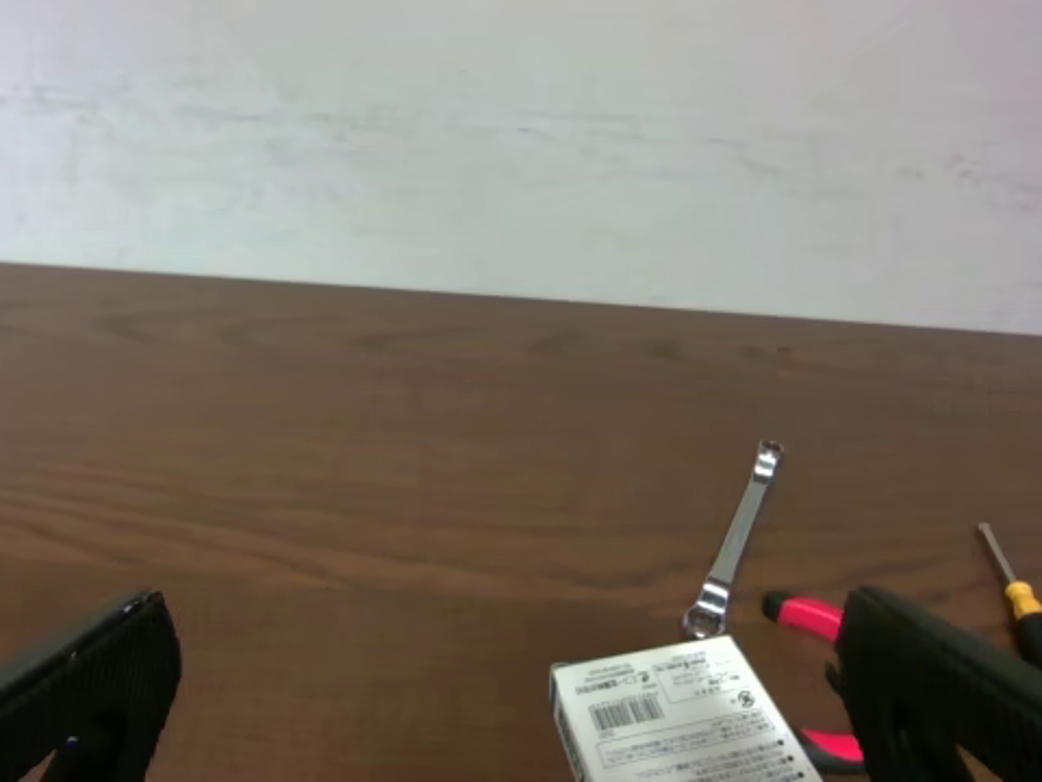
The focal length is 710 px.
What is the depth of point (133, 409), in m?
0.443
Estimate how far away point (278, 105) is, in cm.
54.6
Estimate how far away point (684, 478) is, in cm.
40.7
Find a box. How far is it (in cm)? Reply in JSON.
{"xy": [665, 715], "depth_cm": 25.0}
